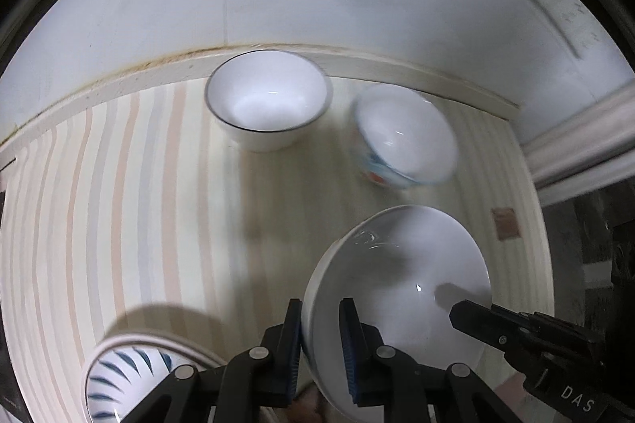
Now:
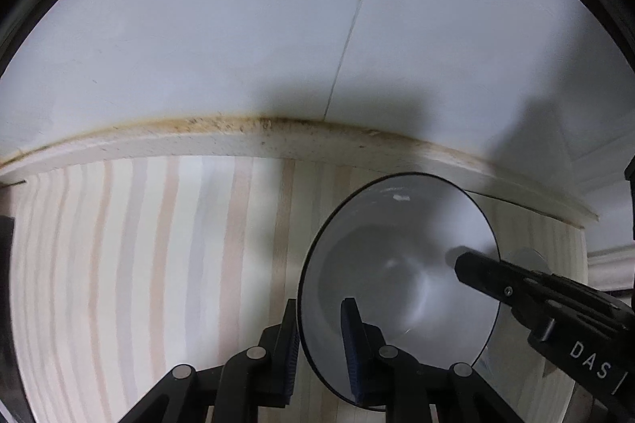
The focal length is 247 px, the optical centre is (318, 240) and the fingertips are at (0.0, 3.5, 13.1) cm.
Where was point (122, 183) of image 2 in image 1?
[97, 126]
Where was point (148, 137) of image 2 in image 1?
[120, 79]
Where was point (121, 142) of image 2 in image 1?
[100, 87]
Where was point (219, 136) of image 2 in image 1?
[165, 67]
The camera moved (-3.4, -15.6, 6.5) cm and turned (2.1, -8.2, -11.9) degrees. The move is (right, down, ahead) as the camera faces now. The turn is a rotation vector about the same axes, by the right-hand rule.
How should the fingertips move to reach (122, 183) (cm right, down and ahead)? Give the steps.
In image 1: (97, 126)
Lens distortion: too large to triangulate
Depth by eye ~ 17.5 cm
Right of the camera ~ -18.7 cm
Down from the camera ~ -5.4 cm
From the fingertips = (right, down, depth) - fingertips = (-18.7, -5.4, 17.5) - (0.0, 3.5, 13.1) = (-18.7, -8.9, 4.4) cm
Would closing now pinch that exact spot? no
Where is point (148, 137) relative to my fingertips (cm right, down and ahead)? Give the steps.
In image 1: (120, 79)
Lens distortion: too large to triangulate
Depth by eye ~ 16.1 cm
Right of the camera ~ -14.6 cm
Down from the camera ~ -8.9 cm
From the fingertips = (right, down, depth) - fingertips = (-14.6, -8.9, 16.1) - (0.0, 3.5, 13.1) = (-14.6, -12.4, 3.0) cm
Would closing now pinch that exact spot? no
